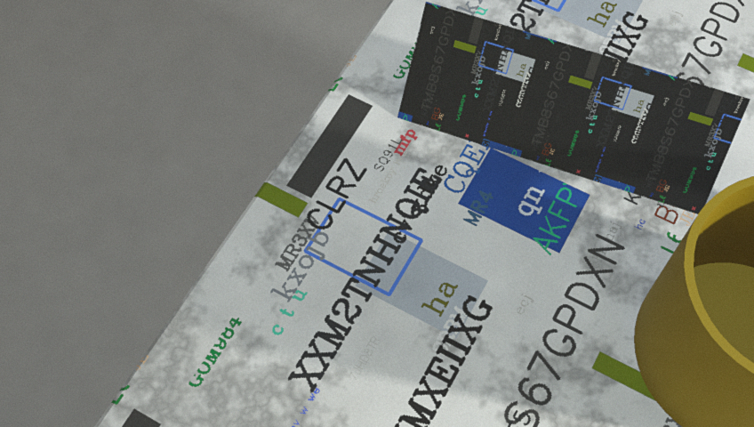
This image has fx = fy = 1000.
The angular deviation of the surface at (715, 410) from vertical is 0°.
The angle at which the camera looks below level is 63°.
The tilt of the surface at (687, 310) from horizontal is 90°.
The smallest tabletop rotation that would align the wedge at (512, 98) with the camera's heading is 70°.
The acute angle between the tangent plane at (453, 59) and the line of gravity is 36°.
